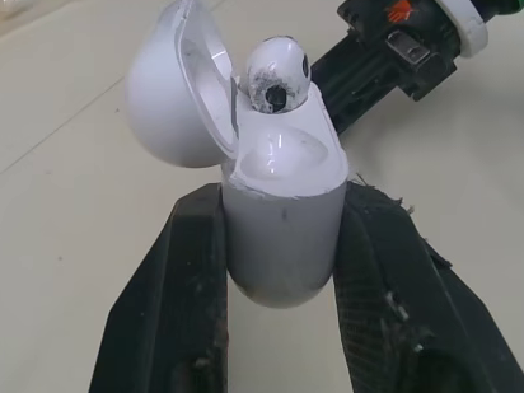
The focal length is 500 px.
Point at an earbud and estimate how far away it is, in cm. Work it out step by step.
Location: (277, 76)
Opposite edges: (246, 75), (309, 75)
Span in pixels = 309 - 246 = 63 px
Real span ≈ 1.1 cm
Distance from the camera = focal length · real span / span in pixels = 500 · 1.1 / 63 = 8.7 cm
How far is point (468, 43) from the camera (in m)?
0.22
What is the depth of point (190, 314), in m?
0.06
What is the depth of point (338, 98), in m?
0.24
